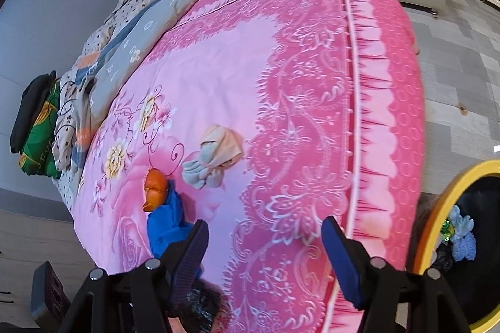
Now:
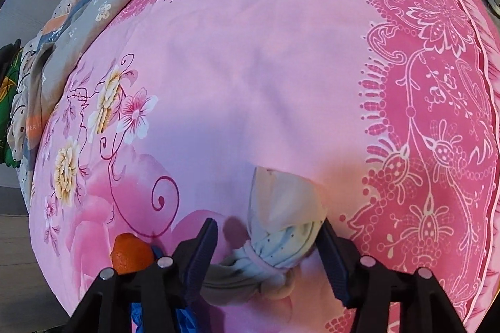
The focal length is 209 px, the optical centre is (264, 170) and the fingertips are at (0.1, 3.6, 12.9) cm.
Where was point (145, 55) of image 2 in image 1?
[168, 85]
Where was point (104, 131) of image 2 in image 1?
[145, 129]
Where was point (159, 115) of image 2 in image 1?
[177, 116]
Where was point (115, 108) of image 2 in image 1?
[152, 115]
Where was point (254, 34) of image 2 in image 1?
[219, 68]
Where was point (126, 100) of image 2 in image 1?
[158, 111]
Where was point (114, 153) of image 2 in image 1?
[151, 140]
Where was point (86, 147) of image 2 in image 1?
[133, 141]
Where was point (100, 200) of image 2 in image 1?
[141, 166]
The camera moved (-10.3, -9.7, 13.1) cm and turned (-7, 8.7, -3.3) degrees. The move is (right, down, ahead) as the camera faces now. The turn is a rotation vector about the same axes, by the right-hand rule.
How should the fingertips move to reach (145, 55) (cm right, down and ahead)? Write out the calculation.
Match in image 1: (168, 85)
Lens distortion: too large to triangulate
Depth by eye ~ 19.2 cm
Right of the camera ~ -14.2 cm
Down from the camera ~ -13.8 cm
From the fingertips = (right, down, depth) - fingertips = (-14.2, -13.8, 19.2) - (0.1, 3.6, 12.9) = (-14.3, -17.4, 6.3) cm
Between the fingers? no
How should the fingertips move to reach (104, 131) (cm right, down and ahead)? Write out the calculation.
Match in image 1: (145, 129)
Lens distortion: too large to triangulate
Depth by eye ~ 19.5 cm
Right of the camera ~ -19.4 cm
Down from the camera ~ -4.8 cm
From the fingertips = (right, down, depth) - fingertips = (-19.4, -4.8, 19.5) - (0.1, 3.6, 12.9) = (-19.5, -8.4, 6.6) cm
Between the fingers? no
